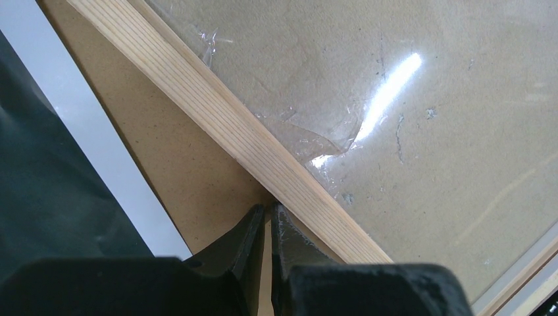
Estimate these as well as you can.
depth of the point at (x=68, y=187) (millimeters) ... 125
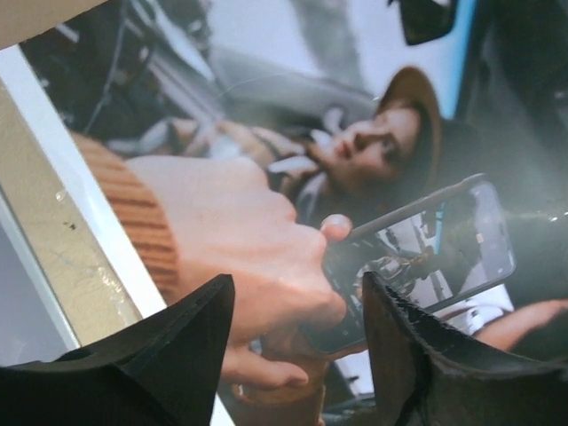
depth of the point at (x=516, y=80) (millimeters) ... 183
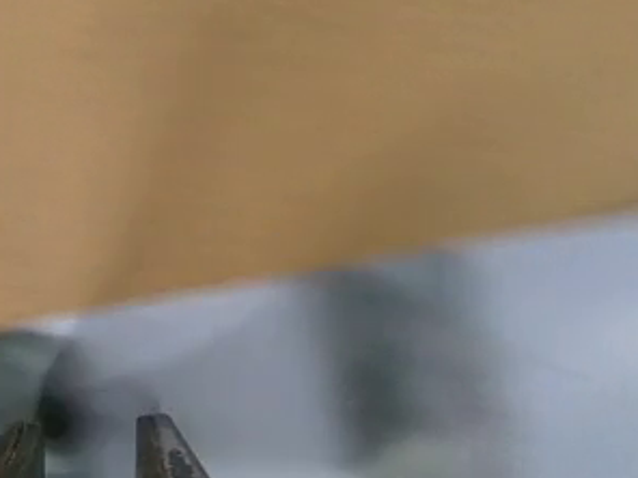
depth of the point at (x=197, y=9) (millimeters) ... 127
